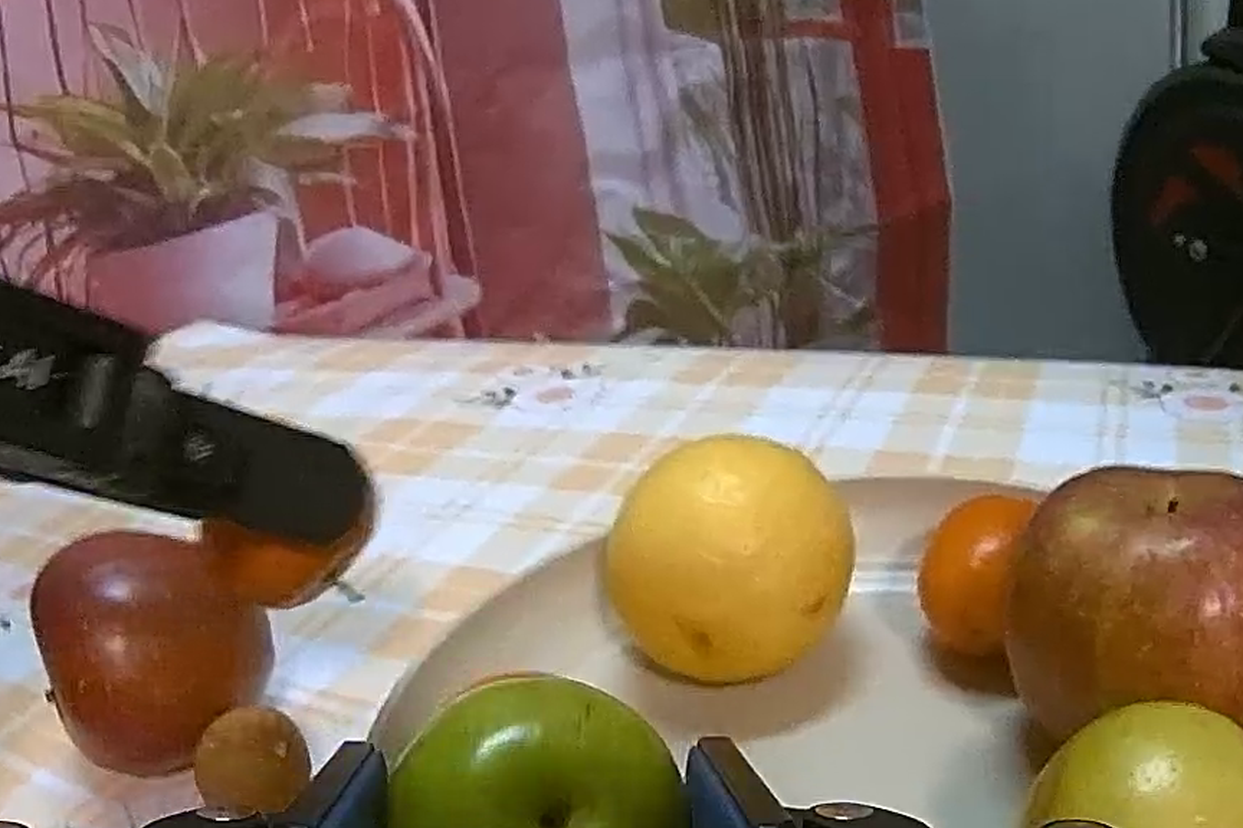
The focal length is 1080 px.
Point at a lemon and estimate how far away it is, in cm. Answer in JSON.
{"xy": [732, 548], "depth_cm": 21.9}
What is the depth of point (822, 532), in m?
0.220
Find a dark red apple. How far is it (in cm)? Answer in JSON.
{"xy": [150, 651], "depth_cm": 22.6}
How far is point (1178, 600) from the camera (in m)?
0.155
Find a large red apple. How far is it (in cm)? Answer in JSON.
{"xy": [1157, 581], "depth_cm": 15.8}
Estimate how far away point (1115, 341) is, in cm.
141.0
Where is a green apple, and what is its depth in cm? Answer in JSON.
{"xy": [533, 808], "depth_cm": 12.5}
